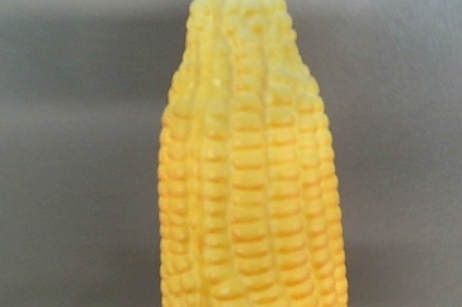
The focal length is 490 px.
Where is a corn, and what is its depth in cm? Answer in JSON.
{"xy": [251, 239], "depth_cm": 10.8}
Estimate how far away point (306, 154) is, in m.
0.111
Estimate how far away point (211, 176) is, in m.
0.106
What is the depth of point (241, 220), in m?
0.107
